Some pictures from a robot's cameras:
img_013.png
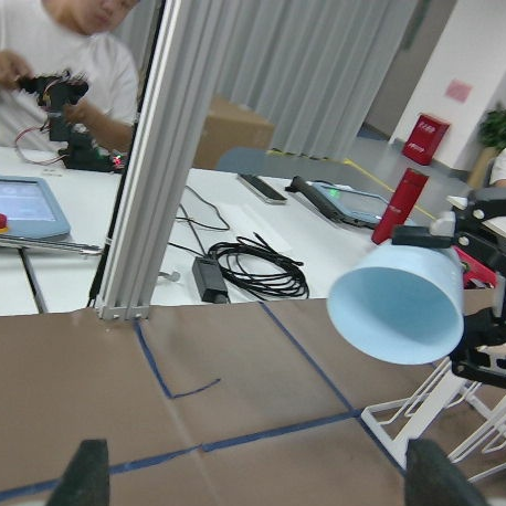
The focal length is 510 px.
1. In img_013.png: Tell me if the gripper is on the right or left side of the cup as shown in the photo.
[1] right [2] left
[2]
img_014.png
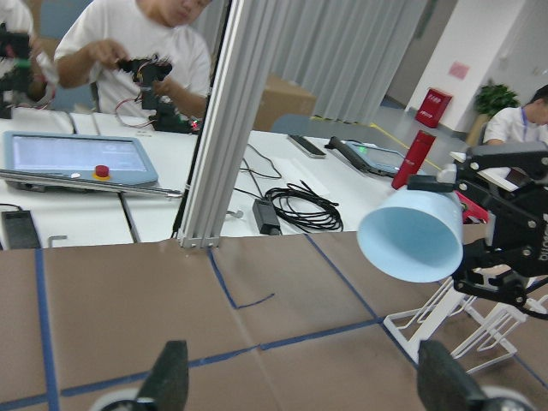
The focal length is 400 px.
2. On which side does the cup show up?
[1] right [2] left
[1]
